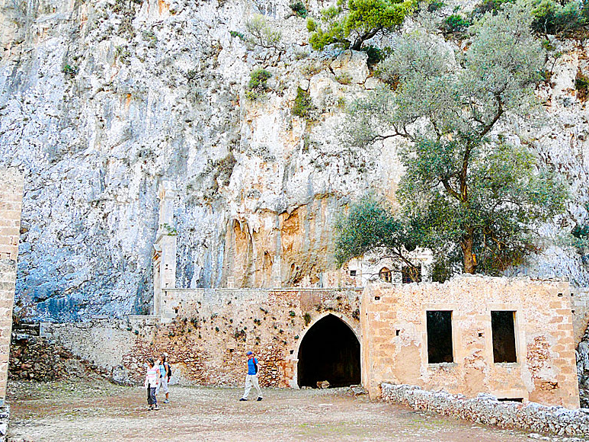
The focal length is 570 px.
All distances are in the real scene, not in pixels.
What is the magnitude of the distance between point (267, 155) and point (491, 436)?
2437 cm

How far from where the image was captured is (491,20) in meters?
24.0

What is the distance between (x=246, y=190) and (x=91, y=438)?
2260 centimetres

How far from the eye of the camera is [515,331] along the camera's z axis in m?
16.2

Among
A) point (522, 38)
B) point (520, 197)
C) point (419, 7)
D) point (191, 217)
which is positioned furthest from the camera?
point (419, 7)

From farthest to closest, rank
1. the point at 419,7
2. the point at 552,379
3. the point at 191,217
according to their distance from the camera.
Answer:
the point at 419,7 > the point at 191,217 > the point at 552,379

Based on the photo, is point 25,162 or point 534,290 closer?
point 534,290

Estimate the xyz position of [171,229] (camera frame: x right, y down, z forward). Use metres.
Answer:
(-5.47, 0.39, 25.18)

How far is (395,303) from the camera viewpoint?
15.7m

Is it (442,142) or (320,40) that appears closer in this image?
(442,142)

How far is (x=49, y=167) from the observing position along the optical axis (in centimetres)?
3471

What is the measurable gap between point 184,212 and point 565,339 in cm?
2271

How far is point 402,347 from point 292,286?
16411 mm

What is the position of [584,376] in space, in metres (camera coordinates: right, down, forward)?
(11.47, 6.15, 22.41)

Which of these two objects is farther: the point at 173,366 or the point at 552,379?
the point at 173,366

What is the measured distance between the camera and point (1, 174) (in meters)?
13.4

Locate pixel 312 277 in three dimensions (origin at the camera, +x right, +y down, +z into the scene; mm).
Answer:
(972, 3108, 31376)

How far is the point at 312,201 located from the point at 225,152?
23.1 feet

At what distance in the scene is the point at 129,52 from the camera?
36743 mm

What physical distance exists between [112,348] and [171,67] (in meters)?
21.8

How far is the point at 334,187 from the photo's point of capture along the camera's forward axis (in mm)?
31595

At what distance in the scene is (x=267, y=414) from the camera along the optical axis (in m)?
13.7

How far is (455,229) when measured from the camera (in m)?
20.9
